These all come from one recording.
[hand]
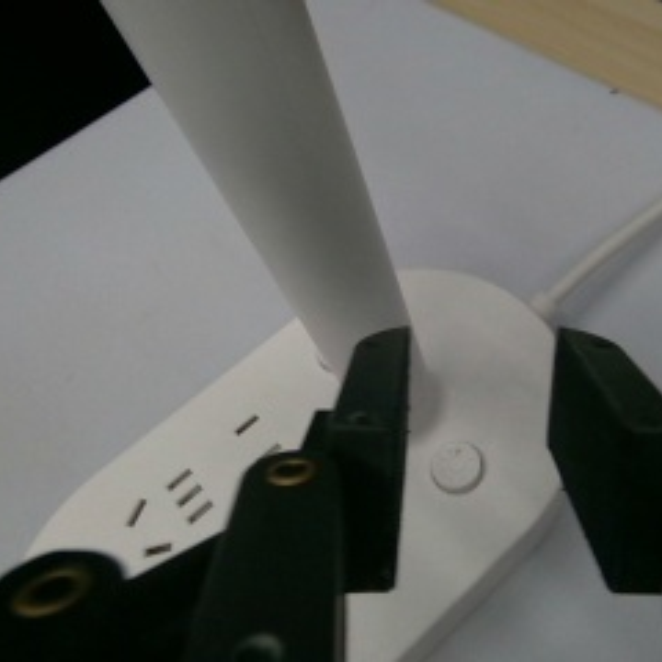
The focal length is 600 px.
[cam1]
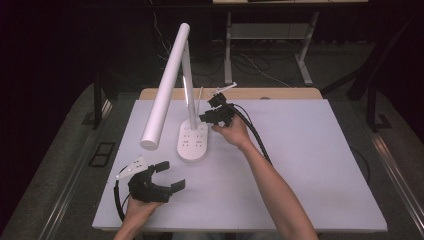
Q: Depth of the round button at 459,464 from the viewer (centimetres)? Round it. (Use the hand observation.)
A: 16 centimetres.
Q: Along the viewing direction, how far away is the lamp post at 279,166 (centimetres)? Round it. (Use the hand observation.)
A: 9 centimetres.
